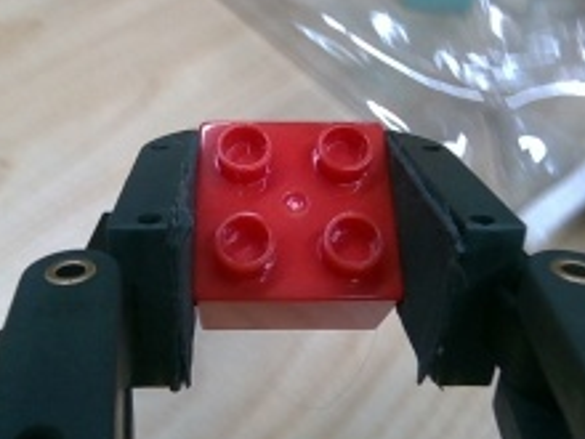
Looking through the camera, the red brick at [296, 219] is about 4.2 inches away.
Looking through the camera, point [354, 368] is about 6.6 inches away.
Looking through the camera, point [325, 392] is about 6.4 inches away.
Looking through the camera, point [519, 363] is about 3.1 inches away.
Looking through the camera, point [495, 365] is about 3.5 inches away.
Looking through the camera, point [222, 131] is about 4.5 inches away.
